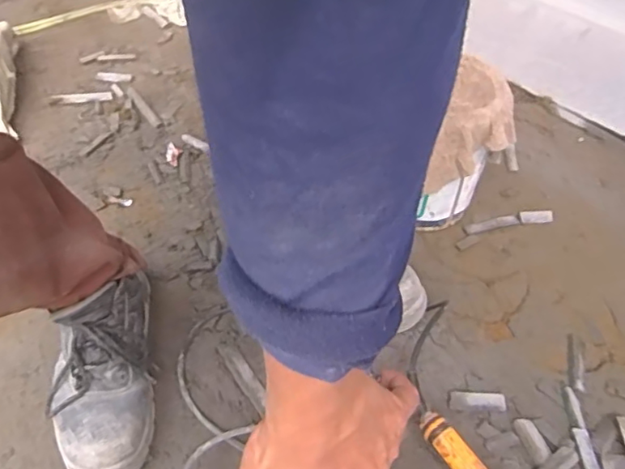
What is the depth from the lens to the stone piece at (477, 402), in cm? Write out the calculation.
Edges: (448, 399), (506, 402)
Actual size across the view ≈ 7.0 cm
Apparent size = √((506 − 448)² + (402 − 399)²) = 58 px
Focal length ≈ 570 px
Depth = focal length × actual size / apparent size = 570 × 7.0 / 58 = 68.8 cm
